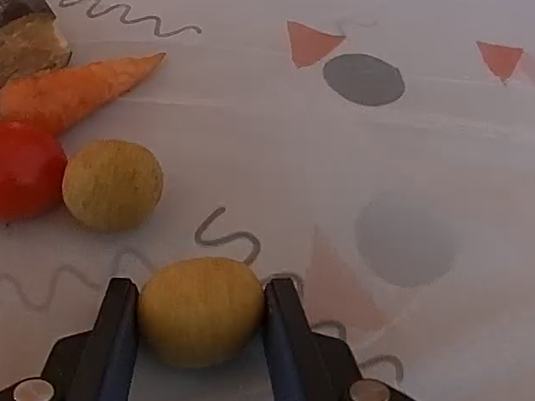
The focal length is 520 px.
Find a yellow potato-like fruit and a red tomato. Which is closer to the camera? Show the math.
Yellow potato-like fruit: at (200, 312), depth ~ 10.4 cm
Red tomato: at (12, 170), depth ~ 13.3 cm
Depths: 10.4 < 13.3
Closer: yellow potato-like fruit
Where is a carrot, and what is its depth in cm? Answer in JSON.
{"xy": [80, 93], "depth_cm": 16.1}
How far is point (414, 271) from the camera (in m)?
0.130
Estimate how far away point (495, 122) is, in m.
0.165
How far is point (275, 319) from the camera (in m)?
0.102
